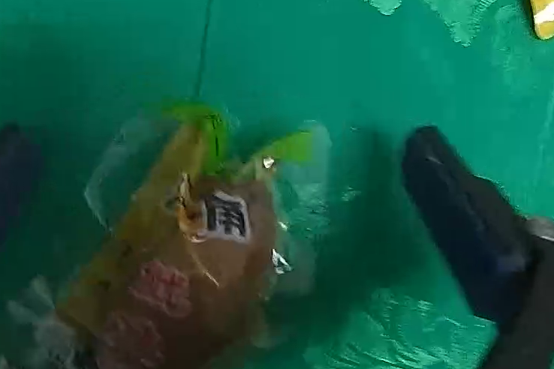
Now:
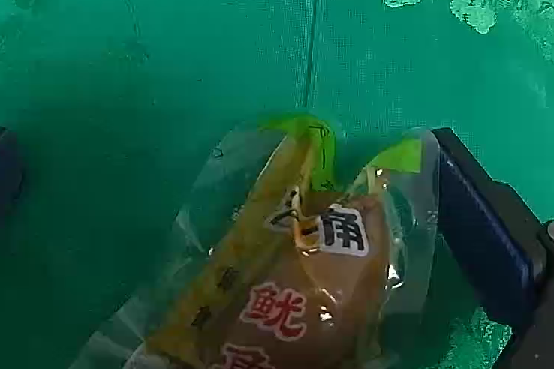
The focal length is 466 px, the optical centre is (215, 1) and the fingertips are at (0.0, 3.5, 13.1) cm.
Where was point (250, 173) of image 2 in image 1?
[147, 158]
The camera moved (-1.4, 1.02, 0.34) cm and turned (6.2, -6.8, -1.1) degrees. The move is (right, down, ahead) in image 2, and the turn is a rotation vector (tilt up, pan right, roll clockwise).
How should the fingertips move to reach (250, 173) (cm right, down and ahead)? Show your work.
Match in image 1: (147, 158)
Lens distortion: too large to triangulate
Depth ≈ 10.8 cm
Right of the camera ≈ 0.8 cm
Down from the camera ≈ 4.2 cm
From the fingertips = (right, down, depth) - fingertips = (0.8, 4.2, 10.8) - (0.0, 3.5, 13.1) = (0.8, 0.7, -2.3) cm
Is that point where the fingertips would close? yes
